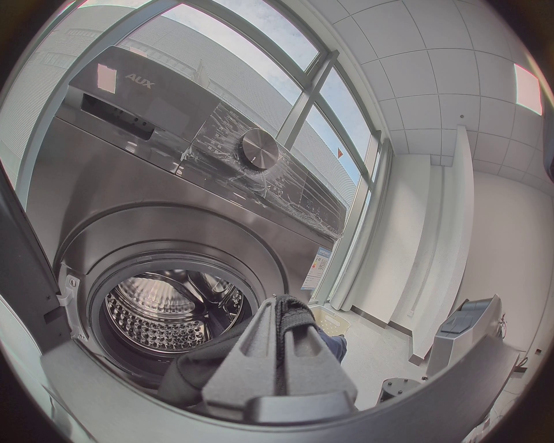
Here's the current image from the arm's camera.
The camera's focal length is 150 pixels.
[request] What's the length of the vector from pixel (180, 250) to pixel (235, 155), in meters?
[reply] ~0.147 m
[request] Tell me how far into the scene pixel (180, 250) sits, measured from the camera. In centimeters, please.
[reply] ~18.0 cm
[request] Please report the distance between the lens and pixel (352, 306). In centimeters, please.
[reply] ~198.5 cm
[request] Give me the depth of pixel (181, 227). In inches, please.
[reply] ~6.9 in
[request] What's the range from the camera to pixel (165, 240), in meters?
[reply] ~0.166 m
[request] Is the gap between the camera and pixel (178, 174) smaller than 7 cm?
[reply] no
